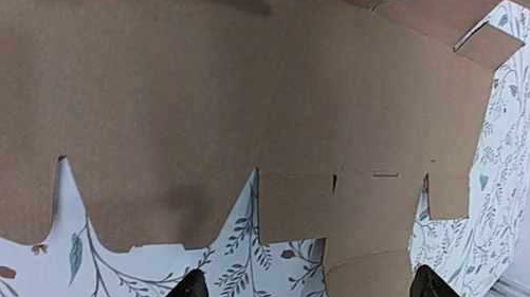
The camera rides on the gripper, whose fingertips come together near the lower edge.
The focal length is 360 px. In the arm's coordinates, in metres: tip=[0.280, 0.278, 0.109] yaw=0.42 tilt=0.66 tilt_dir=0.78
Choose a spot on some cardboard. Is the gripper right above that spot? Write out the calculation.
Cardboard: at (178, 69)
Spot straight below the gripper: (191, 174)
Gap right in the picture ≈ -0.001 m
Gap up in the picture ≈ 0.053 m
Picture right, in the arm's axes = (cos(yaw), sin(yaw)) = (cos(0.42), sin(0.42)) = (0.913, 0.408)
Picture up, in the arm's axes = (-sin(yaw), cos(yaw)) = (-0.408, 0.913)
Move = gap right × picture right + gap up × picture up = -0.001 × (0.913, 0.408) + 0.053 × (-0.408, 0.913) = (-0.023, 0.048) m
Goal = tip + move = (0.280, 0.278) + (-0.023, 0.048) = (0.257, 0.326) m
Length of the move = √((-0.023)² + 0.048²) = 0.053 m
Lined up (within 0.02 m)? 0.053 ≥ 0.02, so no
